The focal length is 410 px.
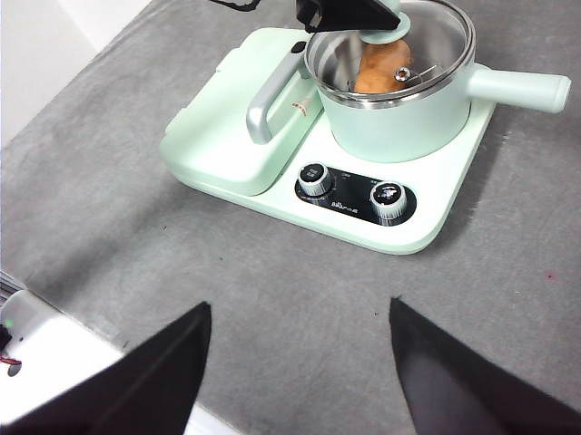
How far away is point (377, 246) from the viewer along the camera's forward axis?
0.396 metres

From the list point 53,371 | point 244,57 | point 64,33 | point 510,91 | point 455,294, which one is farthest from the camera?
point 64,33

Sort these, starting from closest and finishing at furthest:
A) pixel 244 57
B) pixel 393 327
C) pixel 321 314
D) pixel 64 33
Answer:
pixel 393 327 → pixel 321 314 → pixel 244 57 → pixel 64 33

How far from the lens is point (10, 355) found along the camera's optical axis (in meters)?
0.508

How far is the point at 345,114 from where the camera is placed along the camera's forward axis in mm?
401

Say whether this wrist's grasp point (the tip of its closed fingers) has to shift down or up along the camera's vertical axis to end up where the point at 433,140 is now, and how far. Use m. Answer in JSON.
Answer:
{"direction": "up", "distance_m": 0.105}

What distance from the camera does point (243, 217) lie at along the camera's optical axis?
521 mm

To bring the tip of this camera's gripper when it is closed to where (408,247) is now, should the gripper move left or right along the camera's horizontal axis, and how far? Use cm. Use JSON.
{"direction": "right", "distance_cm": 10.3}

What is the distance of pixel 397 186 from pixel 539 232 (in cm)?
14.8

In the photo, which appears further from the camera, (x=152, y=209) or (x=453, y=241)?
(x=152, y=209)

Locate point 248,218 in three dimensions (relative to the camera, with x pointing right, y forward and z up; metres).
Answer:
(-0.063, 0.517, -0.003)

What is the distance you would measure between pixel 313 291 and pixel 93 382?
1.199 ft

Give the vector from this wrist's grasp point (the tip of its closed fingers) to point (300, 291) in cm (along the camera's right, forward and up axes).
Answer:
(0.2, 31.8, -5.2)

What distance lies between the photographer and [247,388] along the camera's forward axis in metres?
0.402

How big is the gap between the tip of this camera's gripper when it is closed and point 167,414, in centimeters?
4.6

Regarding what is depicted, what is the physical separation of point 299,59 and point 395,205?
20.3cm

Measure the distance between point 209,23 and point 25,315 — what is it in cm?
61.7

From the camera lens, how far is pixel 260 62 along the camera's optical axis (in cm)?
54.0

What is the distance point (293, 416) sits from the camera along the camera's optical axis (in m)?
0.375

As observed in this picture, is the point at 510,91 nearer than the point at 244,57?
Yes

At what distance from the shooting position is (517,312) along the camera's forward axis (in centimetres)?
36.8

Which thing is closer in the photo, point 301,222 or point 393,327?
point 393,327

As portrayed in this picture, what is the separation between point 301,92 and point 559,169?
0.290m

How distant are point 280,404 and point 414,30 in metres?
0.399

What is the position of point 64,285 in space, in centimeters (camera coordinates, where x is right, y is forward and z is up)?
(-30.9, 54.7, -9.2)

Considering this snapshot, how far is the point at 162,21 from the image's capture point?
88.2 cm

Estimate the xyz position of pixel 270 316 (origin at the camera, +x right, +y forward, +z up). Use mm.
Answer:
(-29, 435, -107)
